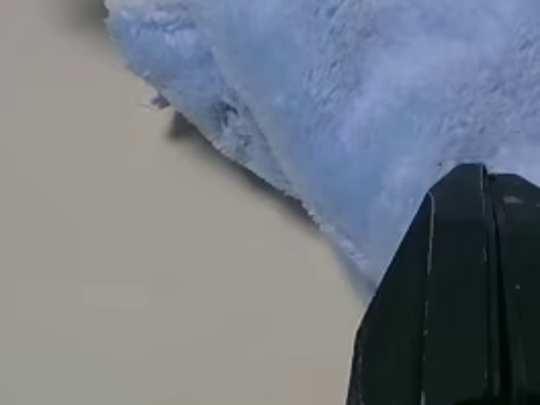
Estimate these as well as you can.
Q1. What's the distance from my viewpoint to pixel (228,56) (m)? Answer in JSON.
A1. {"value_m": 0.196}

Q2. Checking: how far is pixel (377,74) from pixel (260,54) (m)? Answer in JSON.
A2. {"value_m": 0.029}

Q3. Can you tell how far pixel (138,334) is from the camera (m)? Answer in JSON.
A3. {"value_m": 0.194}

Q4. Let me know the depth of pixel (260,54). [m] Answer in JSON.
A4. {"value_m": 0.191}

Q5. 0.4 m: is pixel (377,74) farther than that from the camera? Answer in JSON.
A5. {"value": false}

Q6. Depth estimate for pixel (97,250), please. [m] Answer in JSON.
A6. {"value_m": 0.212}

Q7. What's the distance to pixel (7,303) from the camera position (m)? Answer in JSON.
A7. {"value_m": 0.205}

